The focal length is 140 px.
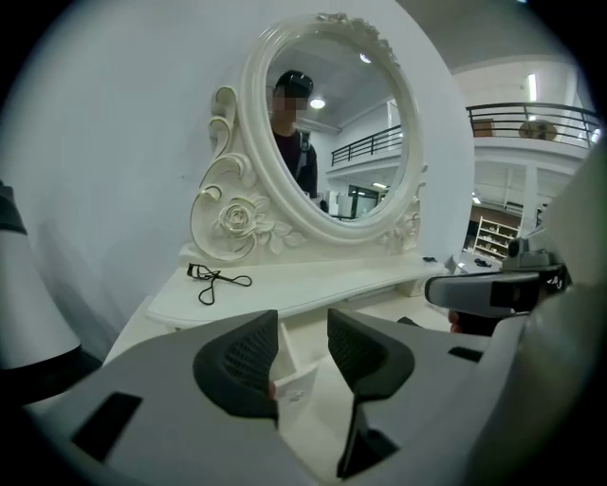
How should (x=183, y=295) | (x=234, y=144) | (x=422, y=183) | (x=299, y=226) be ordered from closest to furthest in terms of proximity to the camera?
1. (x=183, y=295)
2. (x=234, y=144)
3. (x=299, y=226)
4. (x=422, y=183)

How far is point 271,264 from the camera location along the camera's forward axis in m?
0.29

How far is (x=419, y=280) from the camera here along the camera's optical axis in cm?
34.2

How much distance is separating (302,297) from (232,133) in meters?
0.29

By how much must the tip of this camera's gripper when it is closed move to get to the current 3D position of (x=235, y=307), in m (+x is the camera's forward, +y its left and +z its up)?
(0.058, 0.094, -0.031)

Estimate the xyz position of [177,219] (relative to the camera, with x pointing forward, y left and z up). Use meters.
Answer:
(0.227, 0.241, 0.044)

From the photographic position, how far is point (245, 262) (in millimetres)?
268

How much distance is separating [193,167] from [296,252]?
0.872 ft

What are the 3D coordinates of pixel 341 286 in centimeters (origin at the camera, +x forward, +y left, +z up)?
(24.1, -7.0, -7.7)

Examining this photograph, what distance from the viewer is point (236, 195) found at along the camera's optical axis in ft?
0.75

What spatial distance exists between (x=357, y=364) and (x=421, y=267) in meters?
0.45

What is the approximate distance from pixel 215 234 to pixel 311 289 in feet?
0.63

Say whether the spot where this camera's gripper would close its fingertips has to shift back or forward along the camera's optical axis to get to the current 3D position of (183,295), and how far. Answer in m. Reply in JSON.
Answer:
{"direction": "forward", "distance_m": 0.050}

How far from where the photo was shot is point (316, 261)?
0.33m

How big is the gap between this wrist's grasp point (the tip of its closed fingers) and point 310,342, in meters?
0.17

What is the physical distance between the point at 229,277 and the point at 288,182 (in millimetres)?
193

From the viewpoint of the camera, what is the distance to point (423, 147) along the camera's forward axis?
34.5 cm

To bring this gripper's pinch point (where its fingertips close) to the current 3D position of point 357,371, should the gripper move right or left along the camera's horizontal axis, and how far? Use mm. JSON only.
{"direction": "right", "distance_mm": 21}

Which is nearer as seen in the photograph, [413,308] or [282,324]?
[282,324]

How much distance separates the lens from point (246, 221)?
22.8 centimetres

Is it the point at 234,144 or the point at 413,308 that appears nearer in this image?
the point at 234,144

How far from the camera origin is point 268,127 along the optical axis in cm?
20.2

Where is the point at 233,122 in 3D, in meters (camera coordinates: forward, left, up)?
(0.185, 0.113, 0.198)

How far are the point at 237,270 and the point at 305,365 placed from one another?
0.657 ft

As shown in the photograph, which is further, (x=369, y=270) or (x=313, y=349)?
(x=369, y=270)

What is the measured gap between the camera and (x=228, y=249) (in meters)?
0.25

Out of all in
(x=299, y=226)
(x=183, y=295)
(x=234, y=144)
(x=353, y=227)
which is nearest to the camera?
(x=183, y=295)
